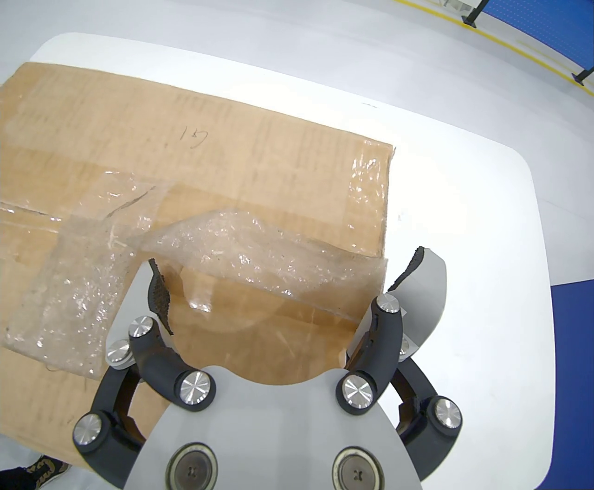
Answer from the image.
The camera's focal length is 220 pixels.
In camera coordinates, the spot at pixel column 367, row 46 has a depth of 60 inches.
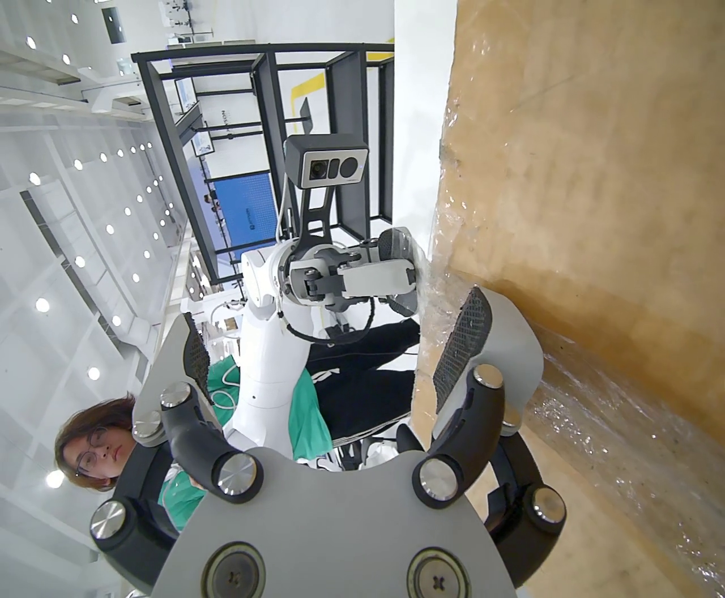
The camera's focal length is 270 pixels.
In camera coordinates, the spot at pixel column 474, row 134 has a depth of 3 inches.
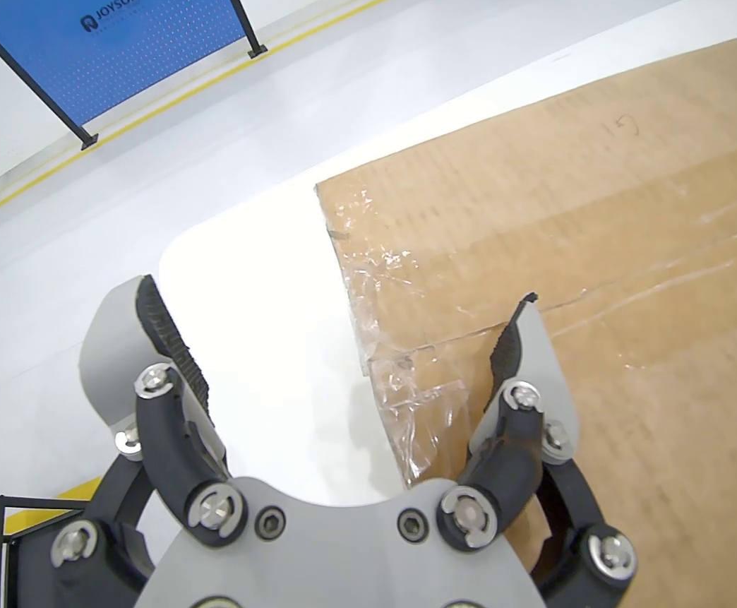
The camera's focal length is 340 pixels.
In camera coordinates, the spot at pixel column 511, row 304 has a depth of 5 inches.
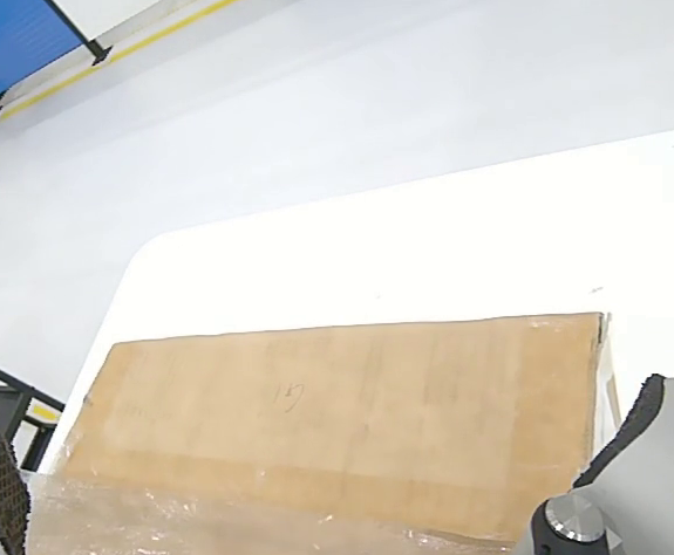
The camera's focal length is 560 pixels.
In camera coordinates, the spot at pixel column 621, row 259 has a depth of 17 inches.
